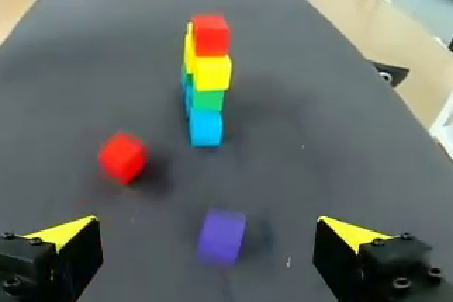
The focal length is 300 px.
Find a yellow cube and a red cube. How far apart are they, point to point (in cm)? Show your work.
Yellow cube: at (211, 70), depth ≈ 27.0 cm
Red cube: at (123, 155), depth ≈ 25.3 cm
Difference in the image plane ≈ 10.9 cm
Depth difference = 27.0 - 25.3 = 1.7 cm
Straight-line distance = √(difference in the image plane² + depth difference²) = √(10.9² + 1.7²) = 11.0 cm
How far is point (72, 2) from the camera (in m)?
0.583
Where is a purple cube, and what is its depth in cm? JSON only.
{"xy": [224, 226], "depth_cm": 21.0}
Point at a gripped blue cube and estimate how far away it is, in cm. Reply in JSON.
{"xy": [204, 124], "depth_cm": 29.6}
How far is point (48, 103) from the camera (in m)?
0.334
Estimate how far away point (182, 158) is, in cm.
29.3
